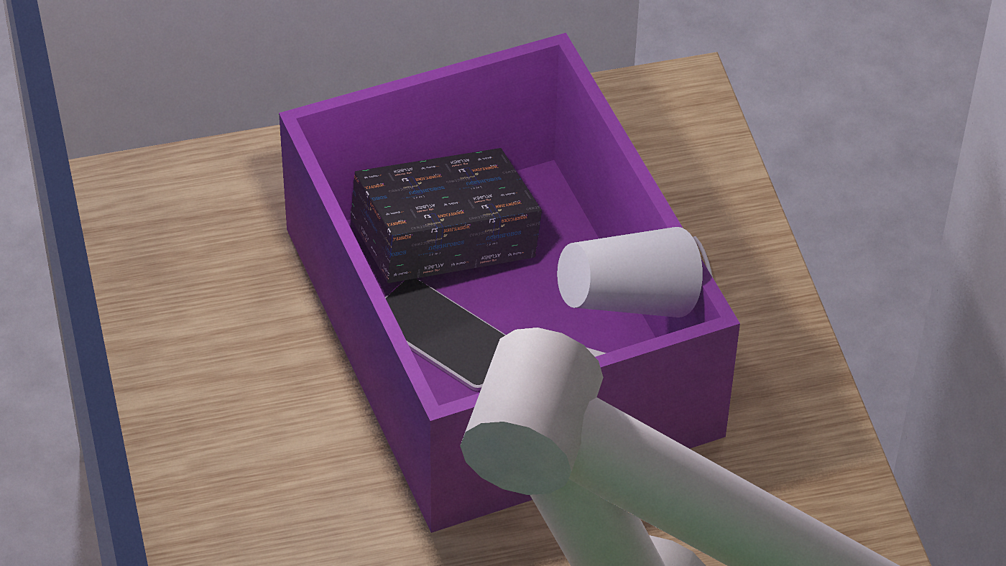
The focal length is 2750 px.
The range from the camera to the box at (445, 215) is 267 cm.
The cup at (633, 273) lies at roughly 248 cm from the camera.
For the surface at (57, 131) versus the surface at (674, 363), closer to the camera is the surface at (57, 131).
